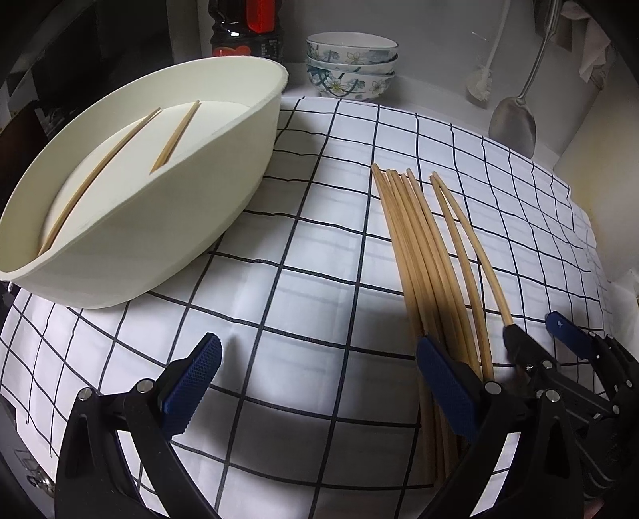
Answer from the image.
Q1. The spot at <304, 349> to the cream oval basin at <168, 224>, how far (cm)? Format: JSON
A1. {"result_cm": 9.0}

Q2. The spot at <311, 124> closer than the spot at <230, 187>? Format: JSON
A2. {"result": false}

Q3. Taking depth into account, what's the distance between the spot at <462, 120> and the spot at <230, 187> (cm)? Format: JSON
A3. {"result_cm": 41.2}

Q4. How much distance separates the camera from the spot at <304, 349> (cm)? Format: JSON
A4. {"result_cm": 12.3}

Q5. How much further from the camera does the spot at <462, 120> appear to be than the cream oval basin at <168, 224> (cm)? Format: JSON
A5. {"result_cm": 22.4}

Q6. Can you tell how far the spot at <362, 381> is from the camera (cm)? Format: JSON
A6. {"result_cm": 11.7}

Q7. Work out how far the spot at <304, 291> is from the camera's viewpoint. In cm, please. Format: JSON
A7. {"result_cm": 14.0}

